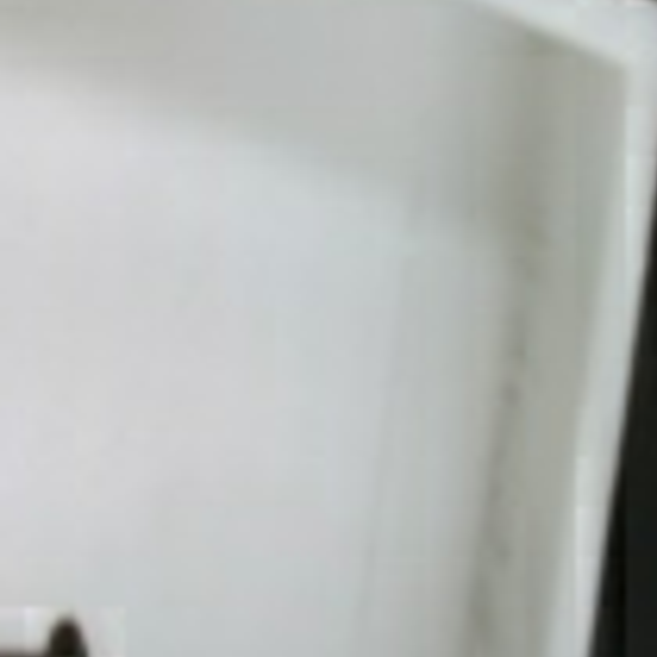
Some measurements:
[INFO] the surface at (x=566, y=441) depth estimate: 103 millimetres
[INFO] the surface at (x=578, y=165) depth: 103 millimetres
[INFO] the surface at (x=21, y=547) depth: 116 millimetres
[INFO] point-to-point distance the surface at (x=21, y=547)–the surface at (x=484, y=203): 56 millimetres
